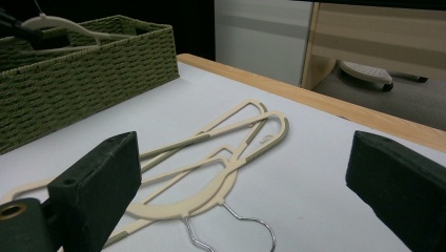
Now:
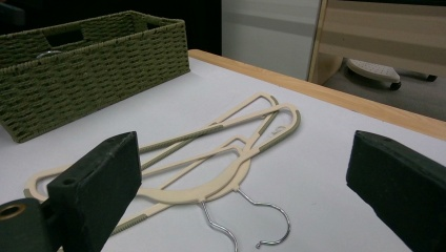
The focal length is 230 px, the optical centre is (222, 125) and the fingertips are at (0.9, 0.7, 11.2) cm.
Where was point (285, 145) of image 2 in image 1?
[273, 155]
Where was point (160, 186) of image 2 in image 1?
[143, 200]
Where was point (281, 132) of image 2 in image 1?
[269, 142]
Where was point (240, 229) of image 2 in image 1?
[223, 246]
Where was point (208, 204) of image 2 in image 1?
[191, 220]
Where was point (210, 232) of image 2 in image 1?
[193, 250]
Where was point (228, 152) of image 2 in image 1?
[214, 163]
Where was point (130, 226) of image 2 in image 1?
[110, 244]
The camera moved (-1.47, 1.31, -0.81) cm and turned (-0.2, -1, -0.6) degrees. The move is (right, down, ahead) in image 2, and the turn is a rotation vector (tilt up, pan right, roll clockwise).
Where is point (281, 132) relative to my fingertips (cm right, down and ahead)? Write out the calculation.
In image 1: (269, 142)
Lens distortion: small, but the parallax is too slight for a reliable depth
Depth ≈ 35.5 cm
Right of the camera = (x − centre x) × depth ÷ focal length = (281 − 222) × 35.5 ÷ 230 = 9.1 cm
Down from the camera = (y − centre y) × depth ÷ focal length = (132 − 125) × 35.5 ÷ 230 = 1.1 cm
From the fingertips = (right, down, depth) − fingertips = (9.1, 1.1, 35.5) − (0.9, 0.7, 11.2) = (8.2, 0.4, 24.3) cm
Between the fingers? no
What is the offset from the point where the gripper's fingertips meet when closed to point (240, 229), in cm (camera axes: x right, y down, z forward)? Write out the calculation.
In image 1: (223, 246)
Lens distortion: small
Without the rotation = (223, 246) rotated by (0.2, 1, 0.6) degrees = (226, 245)
Disparity in y = 245 − 229 = 16 px
Pixels from centre = 245 − 125 = 120 px
Depth = (focal length × move down − pixels from centre × move ahead) ÷ disparity = (230 × 1.31 − 120 × (-0.81)) ÷ 16 = (301.3 − (-97.2)) ÷ 16 = 398.5 ÷ 16 = 24.9 cm
Right of the camera = (x − centre x) × depth ÷ focal length = (240 − 222) × 24.9 ÷ 230 = 1.9 cm
Down from the camera = (y − centre y) × depth ÷ focal length = (229 − 125) × 24.9 ÷ 230 = 11.3 cm
From the fingertips = (right, down, depth) − fingertips = (1.9, 11.3, 24.9) − (0.9, 0.7, 11.2) = (1.0, 10.6, 13.7) cm
Between the fingers? no
